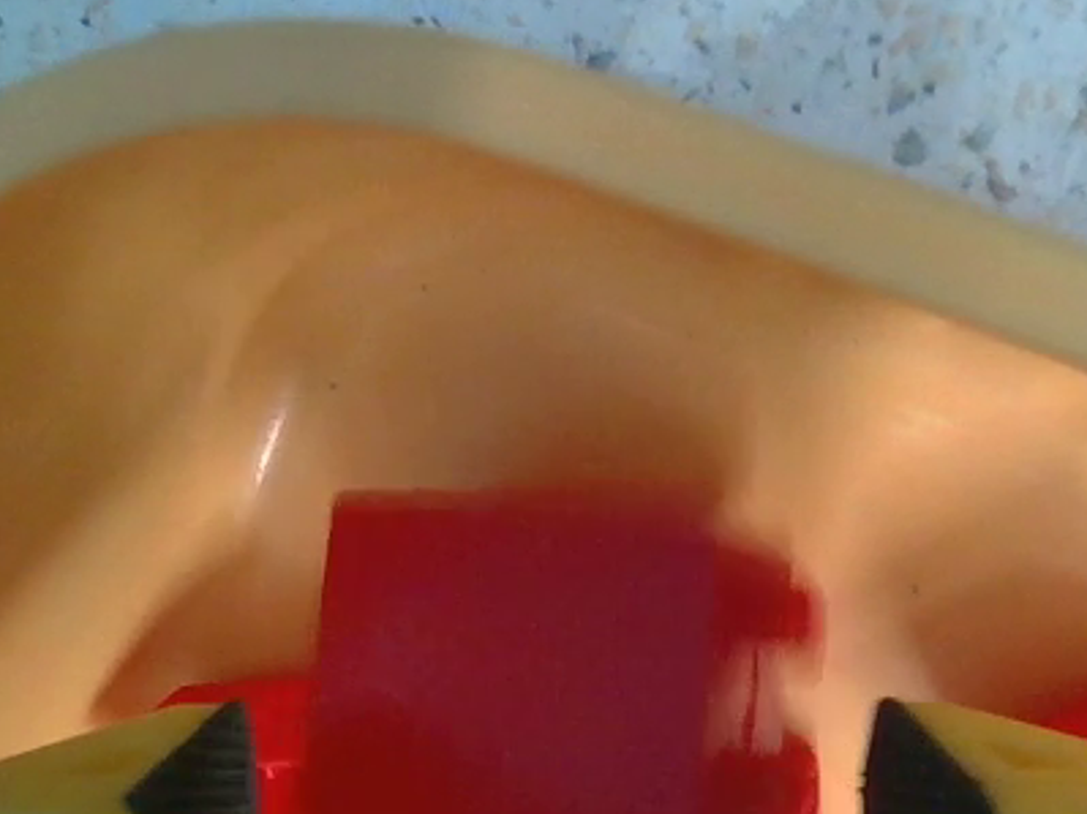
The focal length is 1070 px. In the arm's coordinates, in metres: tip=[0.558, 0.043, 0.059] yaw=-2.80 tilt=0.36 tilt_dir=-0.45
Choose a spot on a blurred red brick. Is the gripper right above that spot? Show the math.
Blurred red brick: pixel (524, 668)
Where the gripper would land: (589, 694)
Error right in the image ≈ -0.007 m
Error up in the image ≈ 0.001 m
Image right, in the arm's axes = (cos(yaw), sin(yaw)) = (cos(-2.80), sin(-2.80)) = (-0.942, -0.335)
Image up, in the arm's axes = (-sin(yaw), cos(yaw)) = (0.335, -0.942)
Move = error right * image right + error up * image up = -0.007 * (-0.942, -0.335) + 0.001 * (0.335, -0.942) = (0.007, 0.001) m
Target = tip + move = (0.558, 0.043) + (0.007, 0.001) = (0.565, 0.044) m
Length of the move = sqrt(0.007^2 + 0.001^2) = 0.007 m
Lined up (within 0.02 m)? 0.007 < 0.02, so yes
